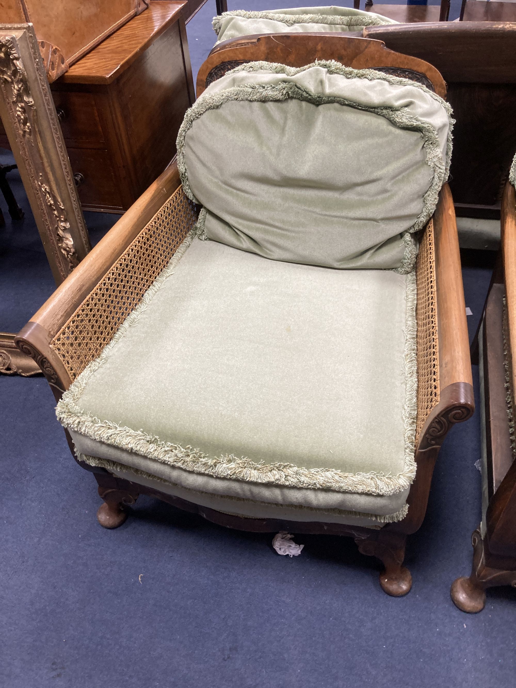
**Question:** Estimate the distance that separates the green velvet back cushion located at (316, 164) and the cane panel armrest located at (447, 334).
**Answer:** approximately 0.46 m

**Question:** distance from camera to the bergere armchair located at (277, 313)?
**Answer:** approximately 1.43 m

**Question:** Depth check: is the cane panel armrest located at (447, 334) in front of the green velvet back cushion located at (316, 164) from the camera's point of view? Reply YES or NO.
**Answer:** YES

